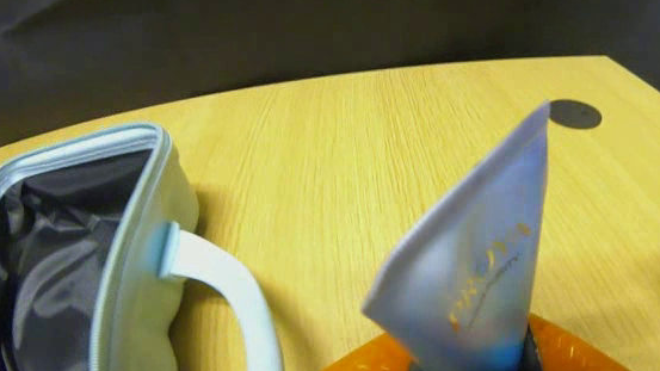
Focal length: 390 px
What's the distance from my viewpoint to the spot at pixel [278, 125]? around 34.6 cm
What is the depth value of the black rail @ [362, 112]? The camera can't see the black rail from here.
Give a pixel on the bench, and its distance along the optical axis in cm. [390, 146], 29.3 cm
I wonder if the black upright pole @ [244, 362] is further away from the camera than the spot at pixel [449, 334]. I can't tell, because I don't see any black upright pole.
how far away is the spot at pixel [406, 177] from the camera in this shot around 26.3 cm
